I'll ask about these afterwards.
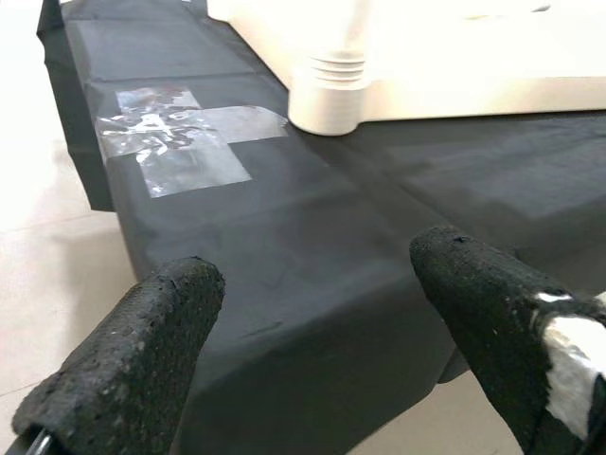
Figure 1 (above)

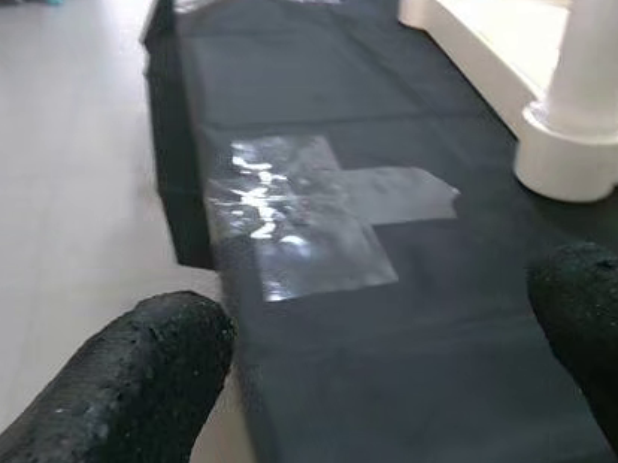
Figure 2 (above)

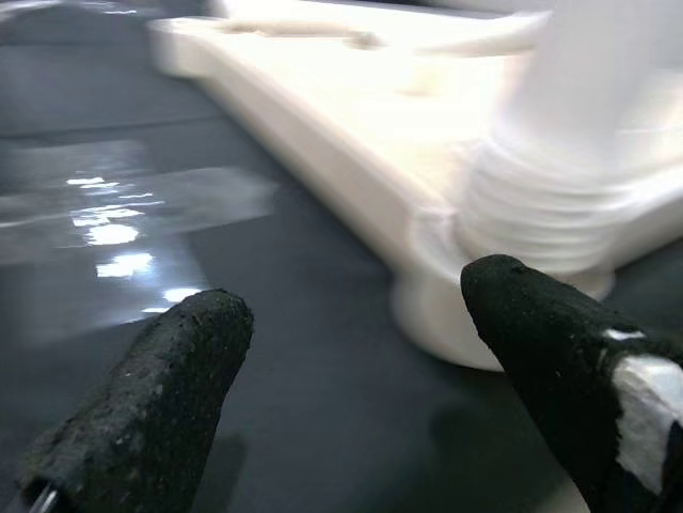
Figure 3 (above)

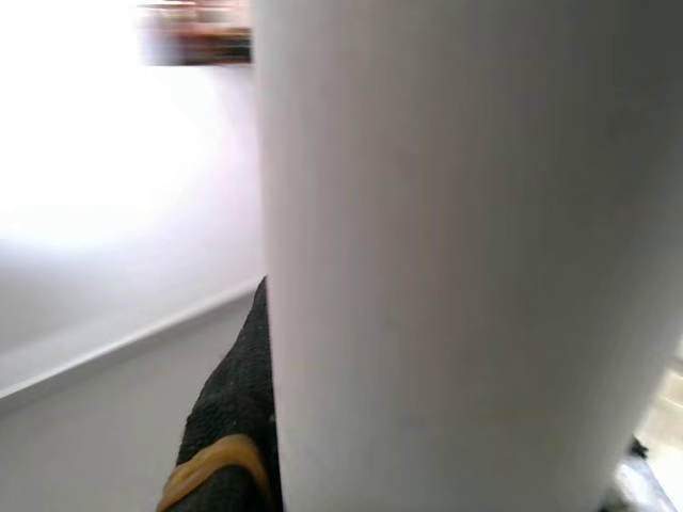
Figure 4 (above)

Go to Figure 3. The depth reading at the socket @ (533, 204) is 12.6 centimetres.
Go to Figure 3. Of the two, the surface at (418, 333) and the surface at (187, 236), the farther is the surface at (187, 236).
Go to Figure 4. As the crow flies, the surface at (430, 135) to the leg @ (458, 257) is 1.4 centimetres.
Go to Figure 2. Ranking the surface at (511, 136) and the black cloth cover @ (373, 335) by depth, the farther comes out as the surface at (511, 136).
